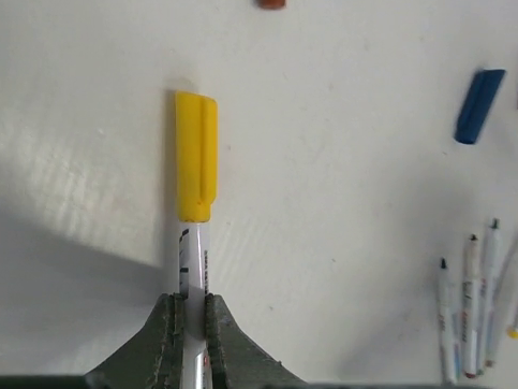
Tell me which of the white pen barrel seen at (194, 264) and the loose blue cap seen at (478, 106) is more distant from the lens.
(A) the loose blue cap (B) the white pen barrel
A
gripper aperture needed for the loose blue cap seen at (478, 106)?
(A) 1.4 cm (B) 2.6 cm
A
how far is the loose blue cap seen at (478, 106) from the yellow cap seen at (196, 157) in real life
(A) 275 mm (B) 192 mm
B
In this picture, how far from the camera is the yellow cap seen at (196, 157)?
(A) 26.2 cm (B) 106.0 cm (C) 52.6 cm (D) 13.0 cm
D
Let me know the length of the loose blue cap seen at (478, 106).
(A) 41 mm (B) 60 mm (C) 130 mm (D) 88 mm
A
